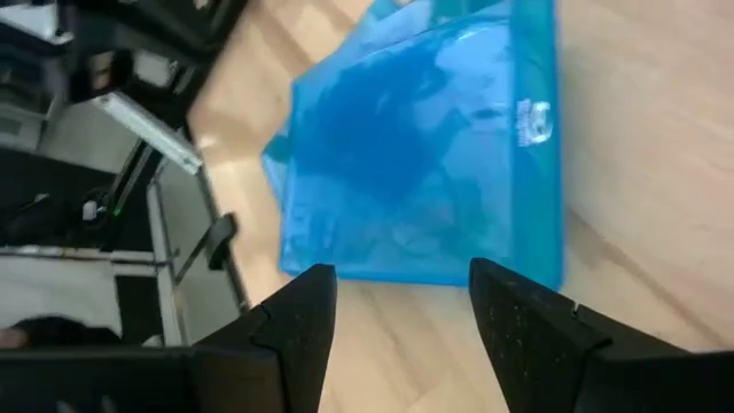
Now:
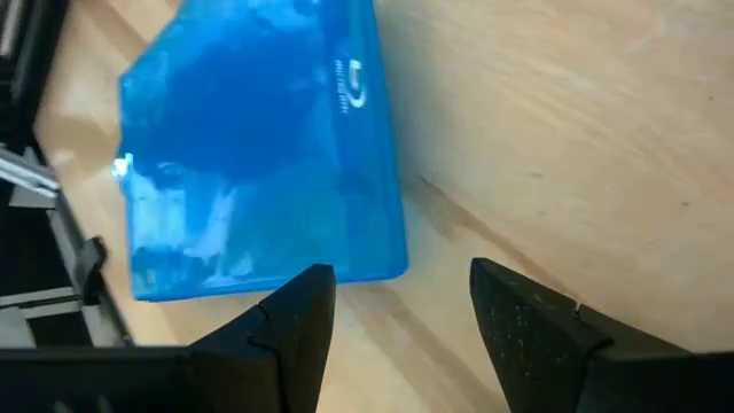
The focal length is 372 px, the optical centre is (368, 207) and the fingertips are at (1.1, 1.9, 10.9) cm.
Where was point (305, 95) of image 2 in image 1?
[485, 125]
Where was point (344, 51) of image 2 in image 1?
[530, 94]
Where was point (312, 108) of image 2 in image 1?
[490, 137]
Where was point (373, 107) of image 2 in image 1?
[552, 143]
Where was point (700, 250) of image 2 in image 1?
out of view
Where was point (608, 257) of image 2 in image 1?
out of view
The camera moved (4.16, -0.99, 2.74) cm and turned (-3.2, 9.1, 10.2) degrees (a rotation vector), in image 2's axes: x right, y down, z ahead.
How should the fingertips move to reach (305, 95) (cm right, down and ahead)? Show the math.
Match in image 1: (485, 125)
Lens distortion: small
Corrected for the turn = (485, 125) rotated by (3.2, -9.1, -10.2) degrees = (407, 92)
Disparity in x = 407 - 305 = 102 px
Pixels from centre = 407 - 368 = 39 px
Depth = (focal length * move right - pixels from centre * move ahead) / disparity = (372 * 4.16 - 39 * 2.74) / 102 = (1547.52 - 106.86) / 102 = 1440.66 / 102 = 14.1 cm
Right of the camera = (x - centre x) * depth / focal length = (305 - 368) * 14.1 / 372 = -2.4 cm
Down from the camera = (y - centre y) * depth / focal length = (95 - 207) * 14.1 / 372 = -4.2 cm
From the fingertips = (right, down, depth) - fingertips = (-2.4, -4.2, 14.1) - (1.1, 1.9, 10.9) = (-3.5, -6.1, 3.2) cm
Between the fingers? no
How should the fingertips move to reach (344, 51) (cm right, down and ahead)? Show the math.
Match in image 1: (530, 94)
Lens distortion: small
Corrected for the turn = (530, 94) rotated by (3.2, -9.1, -10.2) degrees = (443, 56)
Disparity in x = 443 - 344 = 99 px
Pixels from centre = 443 - 368 = 75 px
Depth = (focal length * move right - pixels from centre * move ahead) / disparity = (372 * 4.16 - 75 * 2.74) / 99 = (1547.52 - 205.5) / 99 = 1342.02 / 99 = 13.6 cm
Right of the camera = (x - centre x) * depth / focal length = (344 - 368) * 13.6 / 372 = -0.9 cm
Down from the camera = (y - centre y) * depth / focal length = (51 - 207) * 13.6 / 372 = -5.7 cm
From the fingertips = (right, down, depth) - fingertips = (-0.9, -5.7, 13.6) - (1.1, 1.9, 10.9) = (-2.0, -7.6, 2.7) cm
Between the fingers? no
